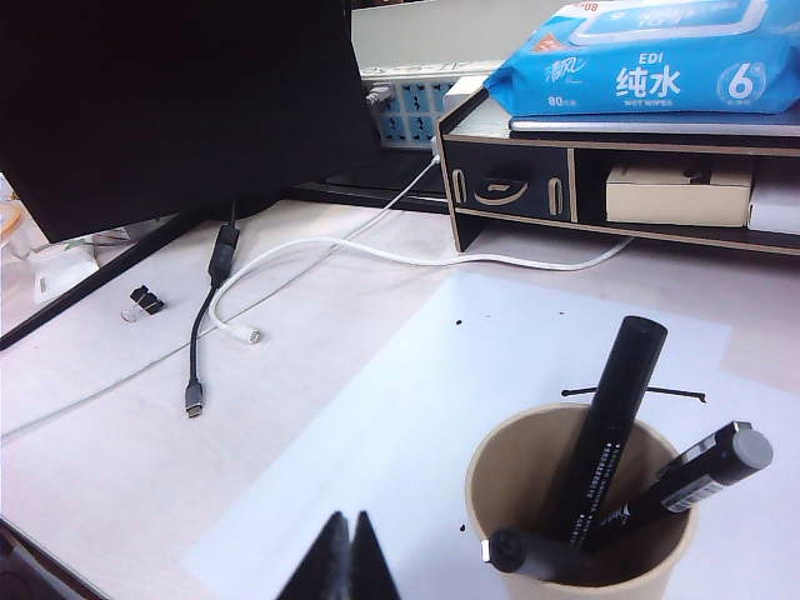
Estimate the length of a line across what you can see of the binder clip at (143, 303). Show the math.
Physical span ~ 3.8 cm
Endpoints: (126, 321), (154, 293)
Apparent span = sqrt((154 - 126)**2 + (321 - 293)**2) = 40 px
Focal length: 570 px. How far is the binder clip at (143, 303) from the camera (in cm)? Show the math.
Depth = focal length * physical span / apparent span = 570 * 3.8 / 40 = 54.1 cm
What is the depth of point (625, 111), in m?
0.374
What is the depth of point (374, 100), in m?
0.679
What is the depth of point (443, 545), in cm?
28.9
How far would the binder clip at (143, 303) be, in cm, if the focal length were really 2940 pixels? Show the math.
Depth = focal length * physical span / apparent span = 2940 * 3.8 / 40 = 279.3 cm
